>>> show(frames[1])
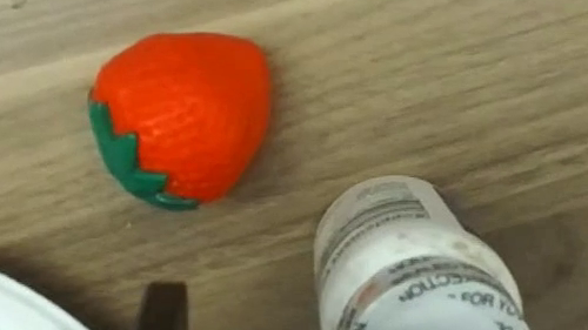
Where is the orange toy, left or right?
Left.
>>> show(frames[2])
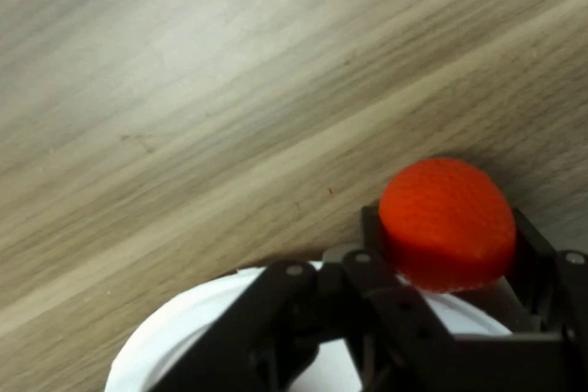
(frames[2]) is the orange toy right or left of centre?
Right.
